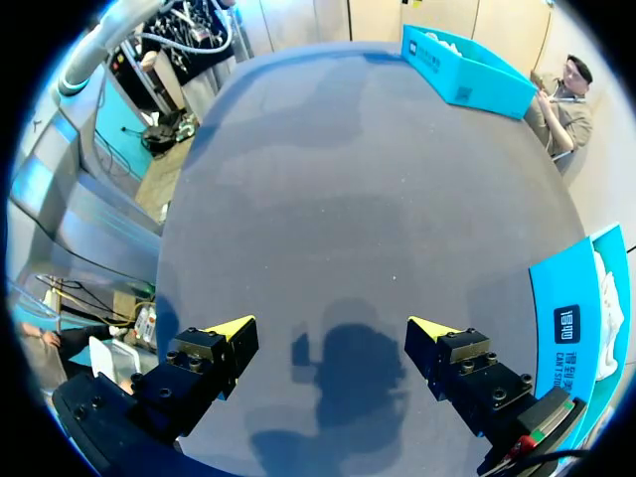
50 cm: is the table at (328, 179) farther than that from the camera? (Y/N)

N

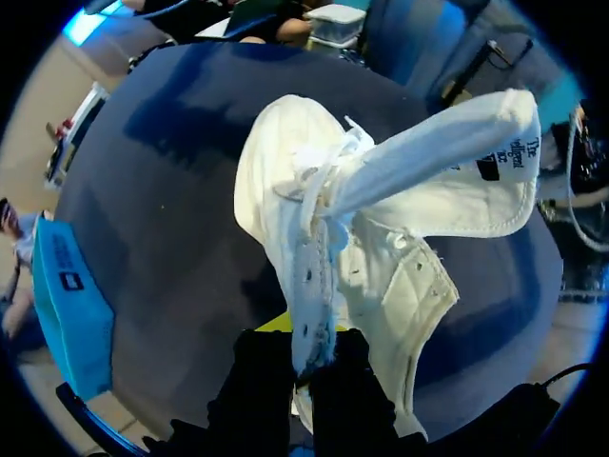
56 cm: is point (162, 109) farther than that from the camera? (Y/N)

N

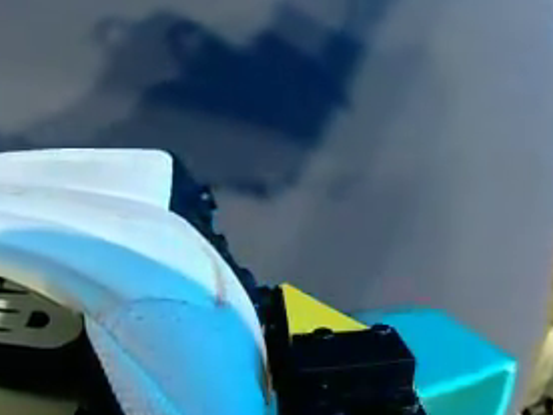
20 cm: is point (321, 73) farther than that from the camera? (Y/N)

Y

